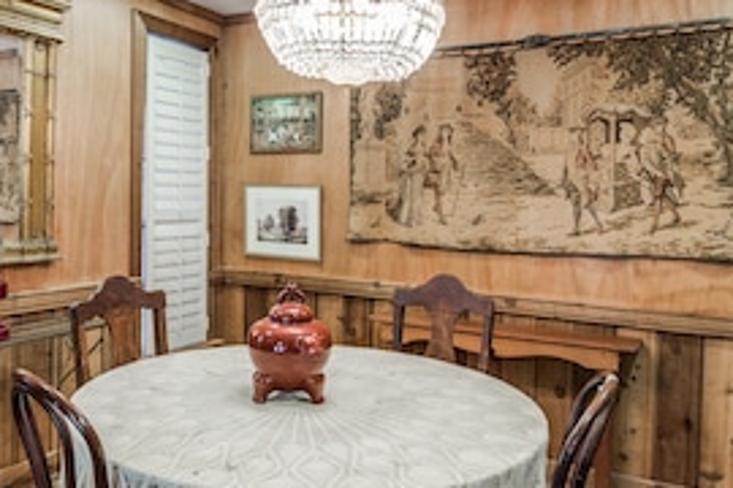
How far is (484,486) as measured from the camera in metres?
1.58

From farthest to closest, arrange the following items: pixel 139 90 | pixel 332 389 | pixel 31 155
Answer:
pixel 139 90 > pixel 31 155 > pixel 332 389

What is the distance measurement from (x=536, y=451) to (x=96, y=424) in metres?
1.06

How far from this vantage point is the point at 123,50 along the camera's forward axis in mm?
3612

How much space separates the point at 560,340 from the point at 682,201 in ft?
2.63

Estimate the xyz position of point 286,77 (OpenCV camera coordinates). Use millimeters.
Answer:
(-479, -974, 4193)

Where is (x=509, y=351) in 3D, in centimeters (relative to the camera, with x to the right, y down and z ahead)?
(62, 47, 343)

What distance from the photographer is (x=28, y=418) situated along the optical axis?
159cm

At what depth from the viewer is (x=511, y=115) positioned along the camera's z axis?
3.67 meters

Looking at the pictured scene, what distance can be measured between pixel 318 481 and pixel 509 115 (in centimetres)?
255

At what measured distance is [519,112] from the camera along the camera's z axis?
365 centimetres

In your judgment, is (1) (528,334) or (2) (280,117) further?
(2) (280,117)

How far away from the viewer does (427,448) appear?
5.68 ft

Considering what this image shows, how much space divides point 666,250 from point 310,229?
1808 millimetres

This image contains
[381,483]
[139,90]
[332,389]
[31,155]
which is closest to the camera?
[381,483]

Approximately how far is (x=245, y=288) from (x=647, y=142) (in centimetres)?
231

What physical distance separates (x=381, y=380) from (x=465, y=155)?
1.75 metres

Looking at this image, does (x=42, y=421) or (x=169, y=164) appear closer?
(x=42, y=421)

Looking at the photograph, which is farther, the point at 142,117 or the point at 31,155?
the point at 142,117

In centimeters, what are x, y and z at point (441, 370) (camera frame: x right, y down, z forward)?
(23, 41, 250)

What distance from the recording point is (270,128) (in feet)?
14.0

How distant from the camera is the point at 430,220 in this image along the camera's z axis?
3.88 m

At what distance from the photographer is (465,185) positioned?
12.4 ft
